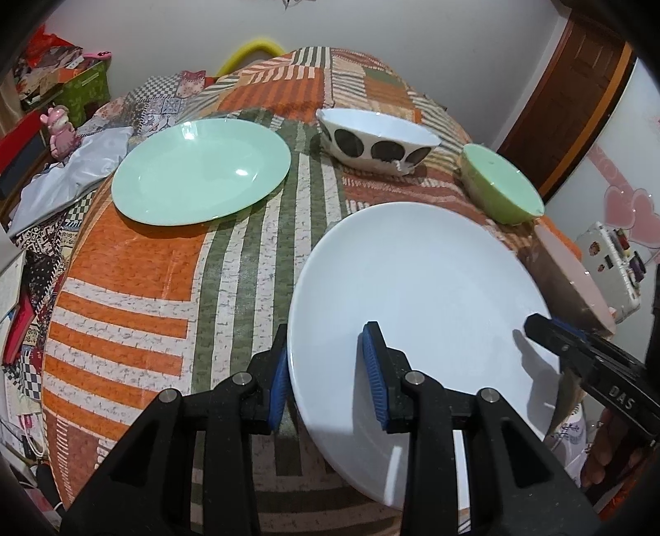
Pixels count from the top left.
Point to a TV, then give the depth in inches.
I don't see the TV anywhere in the frame.

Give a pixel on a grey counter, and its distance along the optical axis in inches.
I can't spot any grey counter.

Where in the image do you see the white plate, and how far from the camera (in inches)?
417,305, 6 in

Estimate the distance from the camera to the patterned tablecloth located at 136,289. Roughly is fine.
It's roughly 5 in from the lens.

